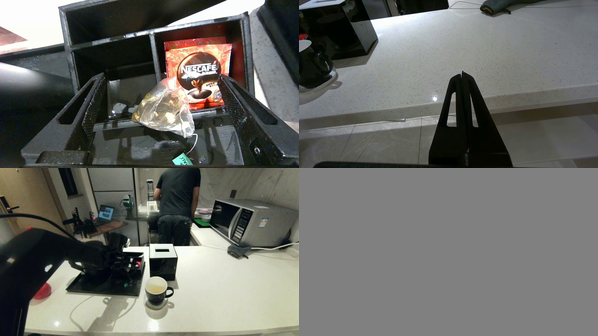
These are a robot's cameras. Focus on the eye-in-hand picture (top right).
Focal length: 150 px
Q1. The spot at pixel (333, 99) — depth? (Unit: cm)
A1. Approx. 34.9 cm

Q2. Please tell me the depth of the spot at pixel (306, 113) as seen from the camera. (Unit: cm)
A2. Approx. 32.6 cm

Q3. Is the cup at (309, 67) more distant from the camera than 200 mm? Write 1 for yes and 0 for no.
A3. 1

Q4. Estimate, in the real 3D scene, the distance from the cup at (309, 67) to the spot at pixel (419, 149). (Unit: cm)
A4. Approx. 90.2 cm

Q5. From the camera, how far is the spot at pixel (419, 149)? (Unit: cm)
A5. Approx. 109.0 cm

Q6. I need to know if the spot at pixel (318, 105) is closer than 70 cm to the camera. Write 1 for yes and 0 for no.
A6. 1

